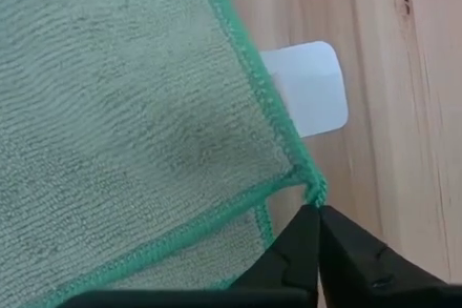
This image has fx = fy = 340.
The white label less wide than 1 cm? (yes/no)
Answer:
no
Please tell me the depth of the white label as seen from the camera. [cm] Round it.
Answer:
13 cm
